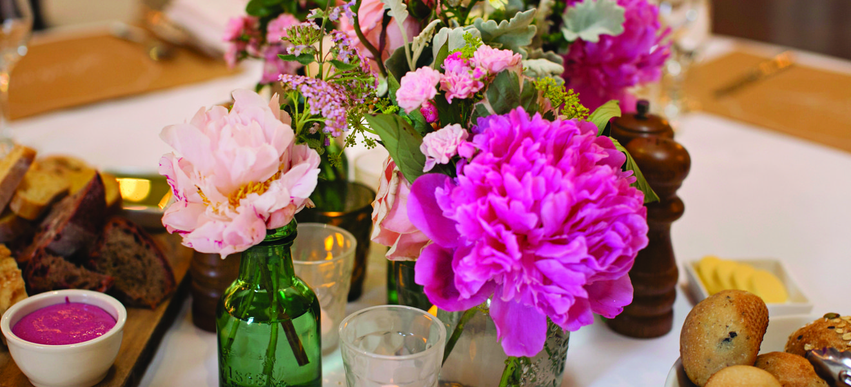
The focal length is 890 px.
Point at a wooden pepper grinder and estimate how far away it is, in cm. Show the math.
Position in the image: (659, 219)
Opposite edges: (648, 104), (651, 337)
Span in the image = sqrt((651 - 648)^2 + (337 - 104)^2) = 233 px
Real span ≈ 15.4 cm
Depth = focal length * real span / span in the image = 890 * 15.4 / 233 = 58.8 cm
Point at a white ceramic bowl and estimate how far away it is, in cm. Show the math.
Position in the image: (768, 266)
Opposite edges: (686, 275), (811, 303)
Span in the image = sqrt((811 - 686)^2 + (303 - 275)^2) = 128 px
Real span ≈ 9.3 cm
Depth = focal length * real span / span in the image = 890 * 9.3 / 128 = 64.7 cm
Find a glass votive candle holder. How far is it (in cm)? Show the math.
Position in the image: (326, 272)
Opposite edges: (319, 223), (334, 347)
Span in the image = sqrt((334 - 319)^2 + (347 - 223)^2) = 125 px
Real span ≈ 8.1 cm
Depth = focal length * real span / span in the image = 890 * 8.1 / 125 = 57.7 cm
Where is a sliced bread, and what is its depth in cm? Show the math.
Position in the image: (133, 264)
Opposite edges: (104, 227), (162, 300)
Span in the image = sqrt((162 - 104)^2 + (300 - 227)^2) = 93 px
Real span ≈ 6.2 cm
Depth = focal length * real span / span in the image = 890 * 6.2 / 93 = 59.3 cm
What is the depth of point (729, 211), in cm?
82.1
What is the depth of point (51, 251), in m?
0.581
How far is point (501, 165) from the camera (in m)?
0.431
